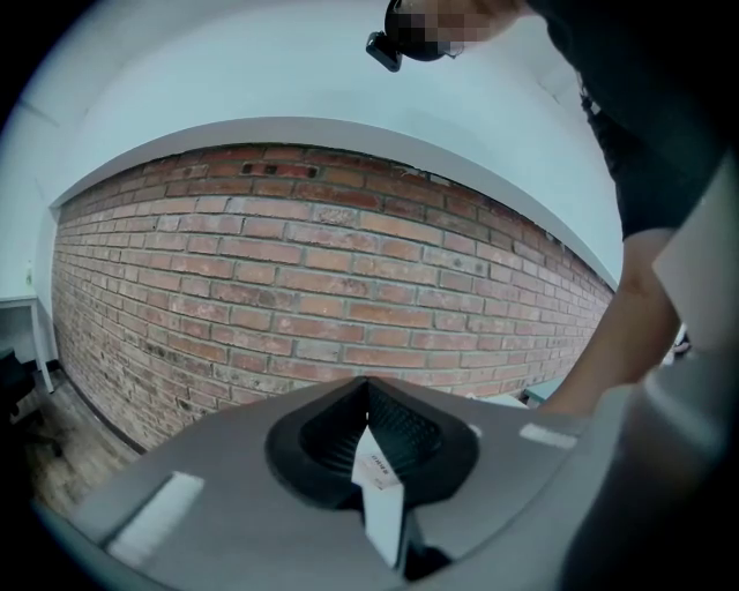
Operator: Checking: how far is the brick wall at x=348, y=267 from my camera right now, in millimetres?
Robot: 417
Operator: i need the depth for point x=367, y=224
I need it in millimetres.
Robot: 419
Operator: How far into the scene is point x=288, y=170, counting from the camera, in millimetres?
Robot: 378
